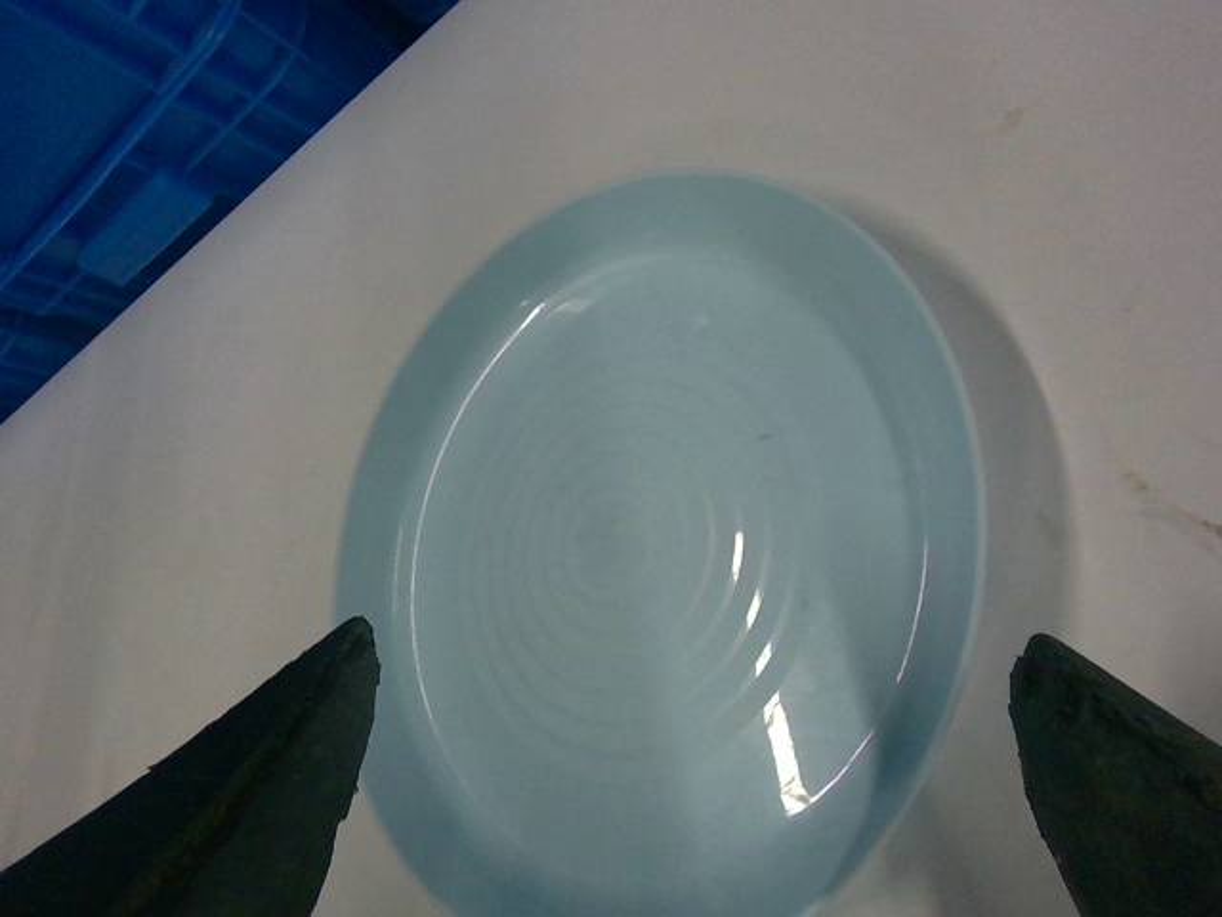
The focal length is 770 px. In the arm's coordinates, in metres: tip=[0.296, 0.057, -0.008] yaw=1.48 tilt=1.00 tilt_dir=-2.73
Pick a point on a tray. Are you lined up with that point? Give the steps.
Tray: at (669, 516)
Where the gripper would land, going straight down: (865, 672)
Error right in the image ≈ -0.046 m
Error up in the image ≈ 0.037 m
Image right, in the arm's axes = (cos(yaw), sin(yaw)) = (cos(1.48), sin(1.48)) = (0.091, 0.996)
Image up, in the arm's axes = (-sin(yaw), cos(yaw)) = (-0.996, 0.091)
Move = error right · image right + error up · image up = -0.046 · (0.091, 0.996) + 0.037 · (-0.996, 0.091) = (-0.041, -0.042) m
Target = tip + move = (0.296, 0.057) + (-0.041, -0.042) = (0.255, 0.015) m
Length of the move = √((-0.041)² + (-0.042)²) = 0.059 m
Lined up (within 0.02 m)? 0.059 ≥ 0.02, so no
